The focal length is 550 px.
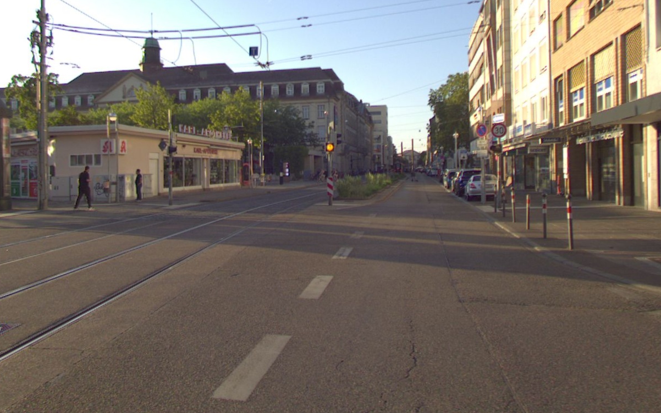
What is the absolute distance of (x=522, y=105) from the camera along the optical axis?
4095cm

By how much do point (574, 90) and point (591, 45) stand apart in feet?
12.6

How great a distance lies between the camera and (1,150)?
888 inches

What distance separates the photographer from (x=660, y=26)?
710 inches

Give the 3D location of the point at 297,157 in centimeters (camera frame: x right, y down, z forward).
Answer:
(-489, -694, 7935)

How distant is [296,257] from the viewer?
10066 millimetres

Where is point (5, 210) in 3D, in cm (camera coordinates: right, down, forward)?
(-1424, 22, 2281)

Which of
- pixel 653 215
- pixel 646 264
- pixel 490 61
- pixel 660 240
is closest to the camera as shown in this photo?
pixel 646 264

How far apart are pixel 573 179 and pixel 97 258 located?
25.4 metres

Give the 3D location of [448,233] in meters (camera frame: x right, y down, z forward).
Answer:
(2.99, 0.67, 14.66)

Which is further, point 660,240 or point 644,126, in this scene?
point 644,126

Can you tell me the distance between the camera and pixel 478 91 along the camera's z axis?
64190mm

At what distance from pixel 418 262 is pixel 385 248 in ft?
5.78

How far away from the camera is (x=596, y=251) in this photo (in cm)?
1118

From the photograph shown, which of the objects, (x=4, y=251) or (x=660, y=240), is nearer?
(x=4, y=251)

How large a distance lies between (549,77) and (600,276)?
2636 centimetres

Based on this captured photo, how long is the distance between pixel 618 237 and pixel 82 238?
1232cm

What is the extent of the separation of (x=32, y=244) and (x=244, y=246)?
16.0ft

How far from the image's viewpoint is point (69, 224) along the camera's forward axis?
57.6 feet

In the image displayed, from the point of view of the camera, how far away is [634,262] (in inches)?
383

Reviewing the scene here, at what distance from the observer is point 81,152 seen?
28.8 m

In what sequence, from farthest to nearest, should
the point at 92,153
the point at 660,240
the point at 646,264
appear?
the point at 92,153 > the point at 660,240 > the point at 646,264

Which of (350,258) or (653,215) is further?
(653,215)
